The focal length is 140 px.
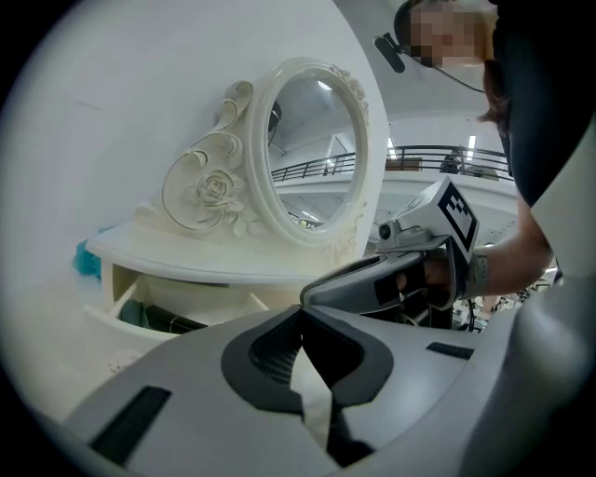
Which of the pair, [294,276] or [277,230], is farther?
[277,230]

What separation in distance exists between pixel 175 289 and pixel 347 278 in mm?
187

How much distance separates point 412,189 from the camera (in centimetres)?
214.4

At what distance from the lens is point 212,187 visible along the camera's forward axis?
203 millimetres

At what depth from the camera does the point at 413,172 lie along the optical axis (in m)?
2.09

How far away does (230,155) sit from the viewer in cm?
21.9

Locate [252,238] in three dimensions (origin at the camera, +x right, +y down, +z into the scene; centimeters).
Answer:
(-10.0, 0.3, 29.3)

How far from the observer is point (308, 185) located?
419.4 cm

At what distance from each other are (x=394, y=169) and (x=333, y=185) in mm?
1509

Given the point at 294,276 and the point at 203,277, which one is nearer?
the point at 203,277

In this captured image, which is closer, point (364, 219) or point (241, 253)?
point (241, 253)

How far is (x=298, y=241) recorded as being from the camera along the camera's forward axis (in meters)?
0.37

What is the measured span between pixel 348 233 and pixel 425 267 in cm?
47.6

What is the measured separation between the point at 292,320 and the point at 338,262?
49.4 centimetres

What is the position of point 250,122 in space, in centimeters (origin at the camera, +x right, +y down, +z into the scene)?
(-9.3, -22.0, 21.7)

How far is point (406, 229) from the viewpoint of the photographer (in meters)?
0.13

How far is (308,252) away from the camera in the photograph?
0.42 metres
